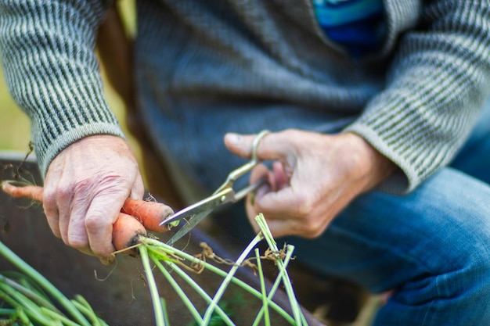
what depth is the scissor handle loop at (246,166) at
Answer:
76.5 cm.
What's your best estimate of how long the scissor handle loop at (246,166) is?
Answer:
About 8.1 cm.
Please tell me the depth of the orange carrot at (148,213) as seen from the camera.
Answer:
That's 61.1 cm.
